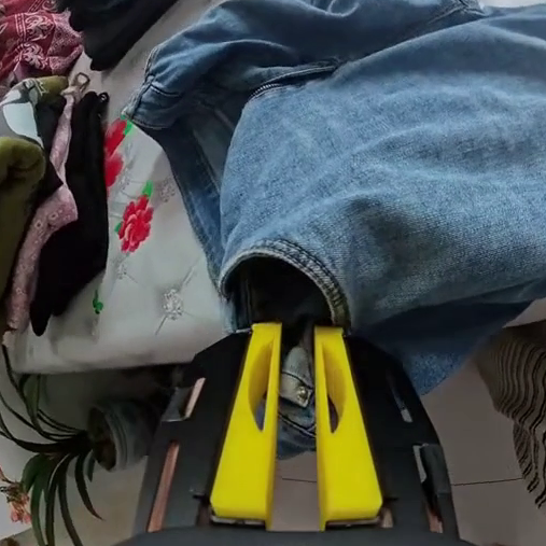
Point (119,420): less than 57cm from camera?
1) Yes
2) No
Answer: 2
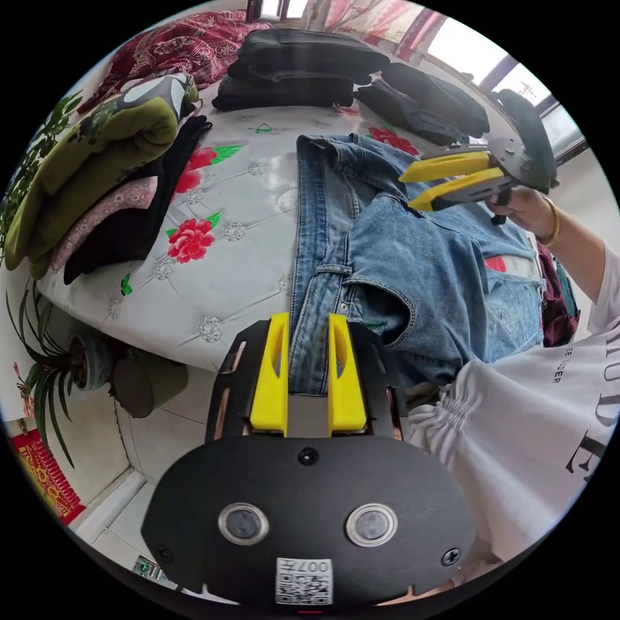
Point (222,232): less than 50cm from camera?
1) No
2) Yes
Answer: 2
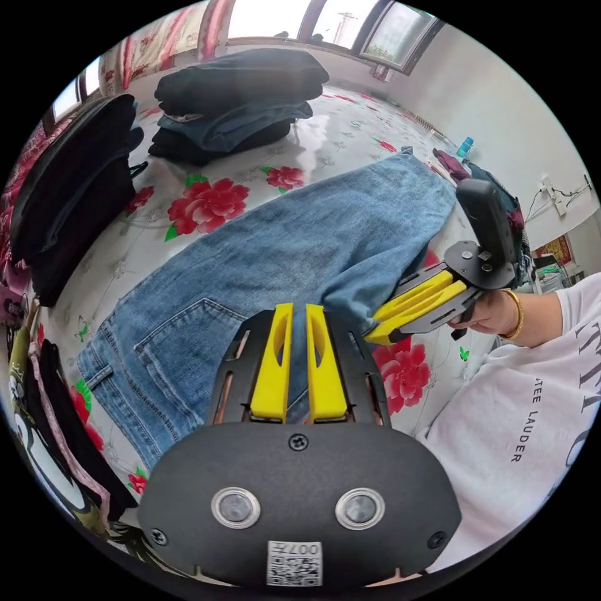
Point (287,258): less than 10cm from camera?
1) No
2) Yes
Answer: 1
